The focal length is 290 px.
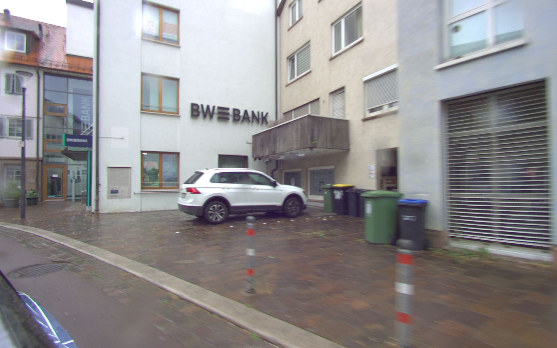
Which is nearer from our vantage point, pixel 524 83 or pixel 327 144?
pixel 524 83

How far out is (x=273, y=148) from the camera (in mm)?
12074

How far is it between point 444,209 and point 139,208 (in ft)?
36.5

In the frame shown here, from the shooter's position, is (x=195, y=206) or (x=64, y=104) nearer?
(x=195, y=206)

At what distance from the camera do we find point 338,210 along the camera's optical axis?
10331 millimetres

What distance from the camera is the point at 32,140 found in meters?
17.6

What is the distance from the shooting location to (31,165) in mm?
17408

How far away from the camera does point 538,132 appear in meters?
4.67

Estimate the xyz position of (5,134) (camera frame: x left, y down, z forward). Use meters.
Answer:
(15.77, -2.22, 16.99)

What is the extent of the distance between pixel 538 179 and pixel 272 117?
11958 mm

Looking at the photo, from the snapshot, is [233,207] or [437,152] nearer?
[437,152]

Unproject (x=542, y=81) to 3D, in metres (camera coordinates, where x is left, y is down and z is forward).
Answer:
(-4.28, -1.43, 4.63)

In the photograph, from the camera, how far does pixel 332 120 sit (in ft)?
33.9

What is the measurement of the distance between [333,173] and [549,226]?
7.15 meters

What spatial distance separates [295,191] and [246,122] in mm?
6069

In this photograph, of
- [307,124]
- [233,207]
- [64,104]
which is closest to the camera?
[233,207]

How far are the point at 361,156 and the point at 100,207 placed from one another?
10.2 meters

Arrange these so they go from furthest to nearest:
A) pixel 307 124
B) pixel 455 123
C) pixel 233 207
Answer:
pixel 307 124
pixel 233 207
pixel 455 123

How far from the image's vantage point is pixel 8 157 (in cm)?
1696

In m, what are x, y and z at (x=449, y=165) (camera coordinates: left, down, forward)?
(-3.41, -0.15, 5.64)

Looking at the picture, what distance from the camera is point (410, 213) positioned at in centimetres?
555

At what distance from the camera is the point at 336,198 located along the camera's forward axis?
10.3m

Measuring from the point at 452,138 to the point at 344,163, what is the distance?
18.1ft
